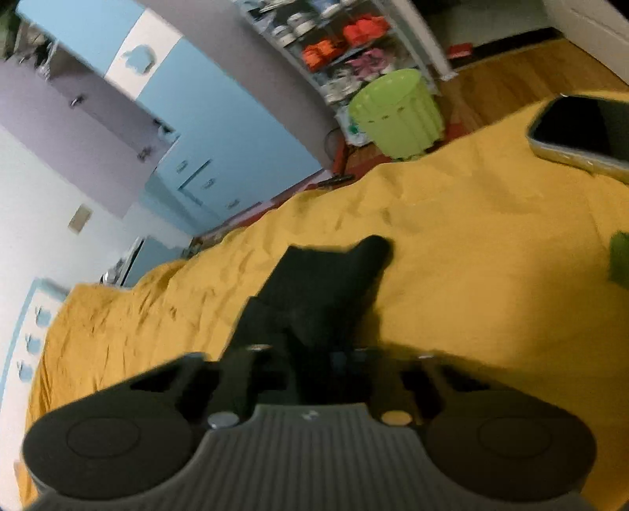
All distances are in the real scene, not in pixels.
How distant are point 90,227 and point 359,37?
177.0cm

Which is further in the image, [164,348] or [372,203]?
[164,348]

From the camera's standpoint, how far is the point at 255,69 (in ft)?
3.197

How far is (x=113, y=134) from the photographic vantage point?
120.8 centimetres

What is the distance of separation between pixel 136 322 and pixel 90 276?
4.592 ft

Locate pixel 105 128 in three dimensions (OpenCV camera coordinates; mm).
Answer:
(-1109, -730, 1168)

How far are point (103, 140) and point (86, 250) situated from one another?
665 millimetres

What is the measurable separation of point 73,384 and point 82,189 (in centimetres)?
89.8

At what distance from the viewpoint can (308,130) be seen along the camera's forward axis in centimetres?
119.8

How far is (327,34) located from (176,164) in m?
0.956

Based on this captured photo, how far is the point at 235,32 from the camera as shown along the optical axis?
919 millimetres

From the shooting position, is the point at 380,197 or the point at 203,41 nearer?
the point at 380,197

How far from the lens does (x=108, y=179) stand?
118.7cm

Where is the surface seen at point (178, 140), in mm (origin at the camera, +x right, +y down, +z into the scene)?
(-624, -581, 1188)

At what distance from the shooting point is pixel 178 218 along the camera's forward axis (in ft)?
5.855

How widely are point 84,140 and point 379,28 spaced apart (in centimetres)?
147.6

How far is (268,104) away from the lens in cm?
102.1

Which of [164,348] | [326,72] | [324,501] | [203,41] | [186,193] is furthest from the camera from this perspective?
[186,193]

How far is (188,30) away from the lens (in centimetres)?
73.9

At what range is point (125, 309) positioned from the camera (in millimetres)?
574

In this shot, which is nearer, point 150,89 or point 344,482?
point 344,482

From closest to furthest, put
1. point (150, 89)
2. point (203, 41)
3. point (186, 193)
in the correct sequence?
point (203, 41), point (150, 89), point (186, 193)

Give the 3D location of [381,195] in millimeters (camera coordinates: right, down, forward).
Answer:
(50, -50, 205)
